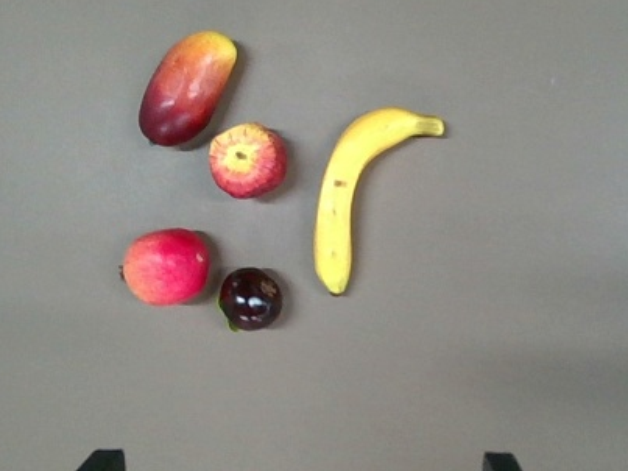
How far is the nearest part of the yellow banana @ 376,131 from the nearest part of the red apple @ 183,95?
4.7 inches.
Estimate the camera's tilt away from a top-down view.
10 deg.
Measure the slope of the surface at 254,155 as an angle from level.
5 deg.
